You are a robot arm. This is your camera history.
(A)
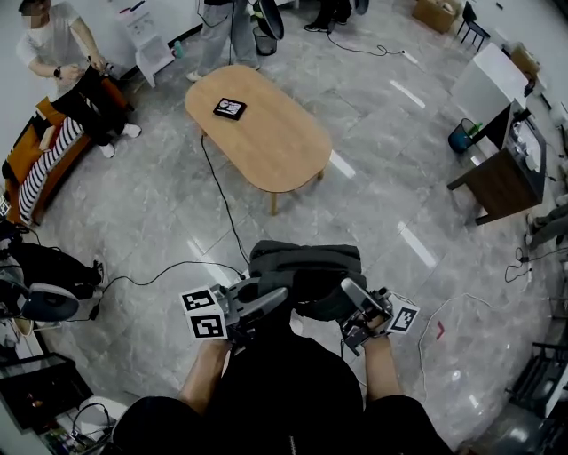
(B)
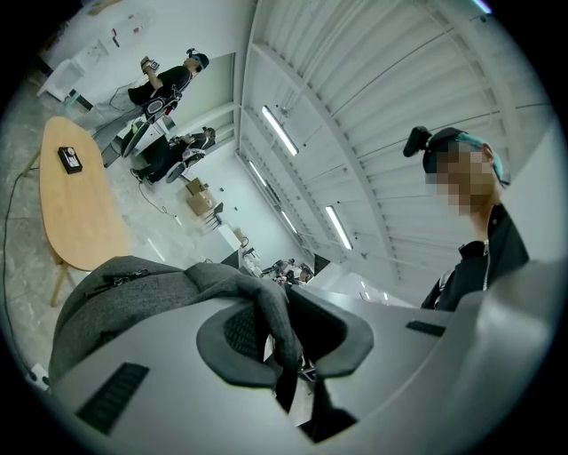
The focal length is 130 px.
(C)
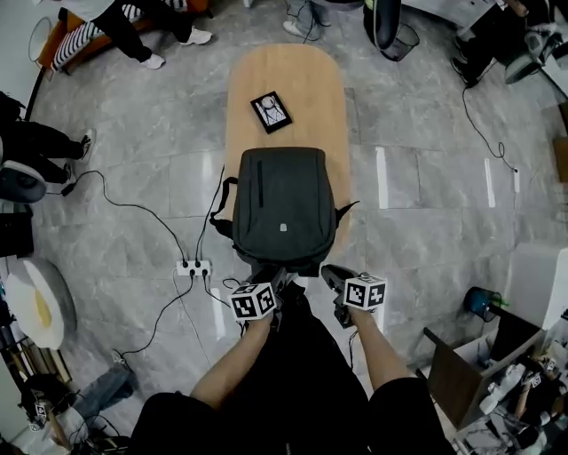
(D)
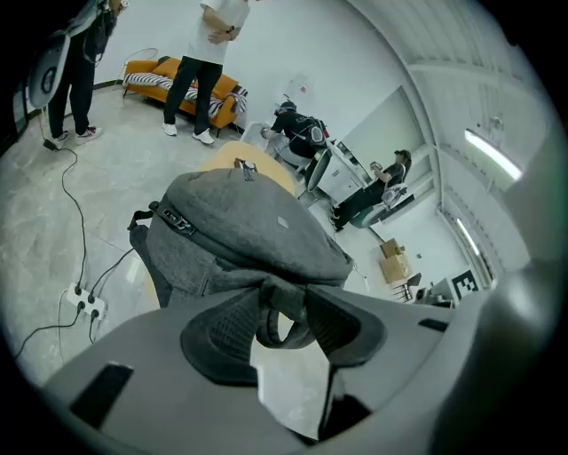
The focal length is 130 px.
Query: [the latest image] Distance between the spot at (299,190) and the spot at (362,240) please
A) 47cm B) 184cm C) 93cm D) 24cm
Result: B
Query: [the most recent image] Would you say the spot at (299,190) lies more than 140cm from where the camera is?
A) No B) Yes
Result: B
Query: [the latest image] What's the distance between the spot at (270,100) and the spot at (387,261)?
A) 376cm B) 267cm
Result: A
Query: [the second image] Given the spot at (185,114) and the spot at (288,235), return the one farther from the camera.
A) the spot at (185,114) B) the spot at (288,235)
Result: B
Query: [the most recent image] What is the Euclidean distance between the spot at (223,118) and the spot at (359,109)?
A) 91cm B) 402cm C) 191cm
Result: C
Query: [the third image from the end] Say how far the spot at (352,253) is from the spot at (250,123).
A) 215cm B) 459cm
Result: B
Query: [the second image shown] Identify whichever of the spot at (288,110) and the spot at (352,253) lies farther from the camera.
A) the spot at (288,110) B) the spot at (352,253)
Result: B
